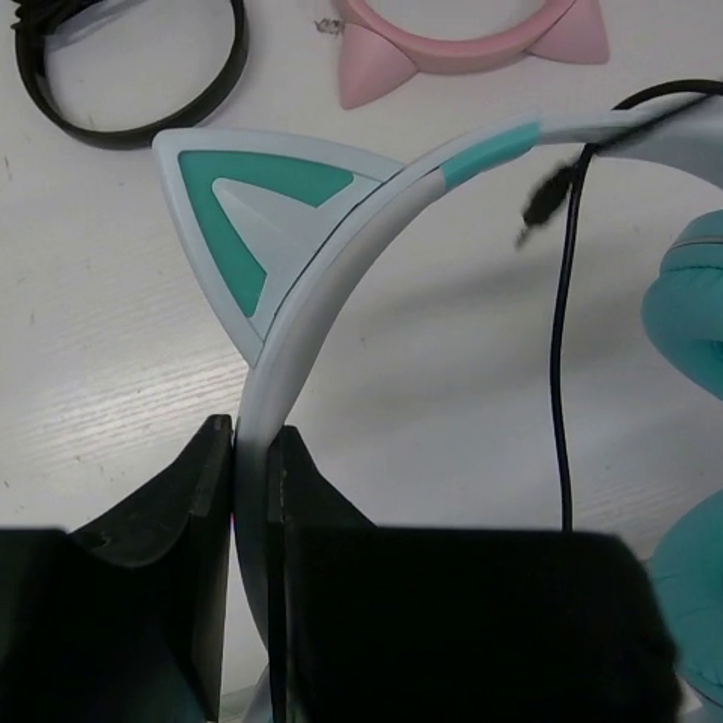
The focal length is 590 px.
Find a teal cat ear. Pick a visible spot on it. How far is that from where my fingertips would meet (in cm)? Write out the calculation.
Where the fingertips would meet: pixel (252, 433), depth ≈ 14.9 cm
Teal cat ear: pixel (258, 199), depth ≈ 12.3 cm
Ahead = object depth - fingertip depth = 12.3 - 14.9 = -2.6 cm
Right of the fingertips ≈ 0.2 cm
Down from the fingertips ≈ -5.2 cm
Total distance = sqrt(ahead^2 + right^2 + down^2) = sqrt((-2.6)^2 + 0.2^2 + (-5.2)^2) = 5.8 cm
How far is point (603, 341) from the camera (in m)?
0.367
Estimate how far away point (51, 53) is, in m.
0.395
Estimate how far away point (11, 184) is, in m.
0.393
